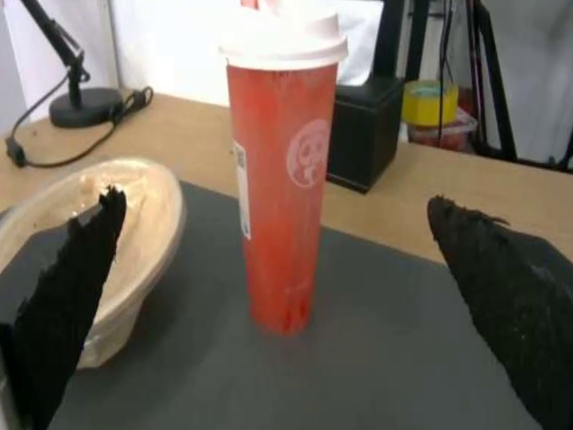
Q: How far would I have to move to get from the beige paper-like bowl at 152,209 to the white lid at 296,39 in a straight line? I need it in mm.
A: 215 mm
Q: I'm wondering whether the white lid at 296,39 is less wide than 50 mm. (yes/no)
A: yes
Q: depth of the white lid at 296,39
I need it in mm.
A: 215 mm
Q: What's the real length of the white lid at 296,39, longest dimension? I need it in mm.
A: 76 mm
